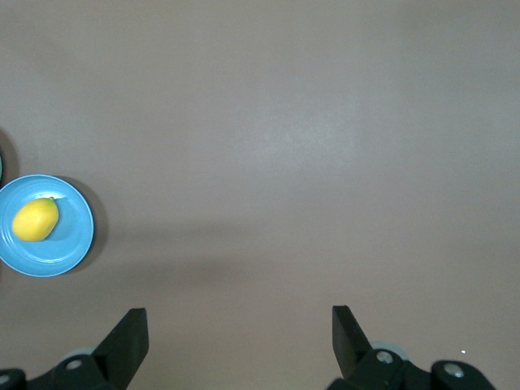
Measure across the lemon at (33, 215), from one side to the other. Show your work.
Actual size ≈ 6.6 cm
Edge pixels: (23, 206), (51, 233)
Apparent size = √((51 − 23)² + (233 − 206)²) = 39 px
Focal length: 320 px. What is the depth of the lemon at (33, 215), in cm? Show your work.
Distance = focal length × actual size ÷ apparent size = 320 × 6.6 ÷ 39 = 54.2 cm
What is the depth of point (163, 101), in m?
0.603
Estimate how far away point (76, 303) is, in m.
0.628
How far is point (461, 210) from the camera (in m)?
0.636
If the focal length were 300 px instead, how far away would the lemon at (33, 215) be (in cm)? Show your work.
Distance = focal length × actual size ÷ apparent size = 300 × 6.6 ÷ 39 = 50.8 cm
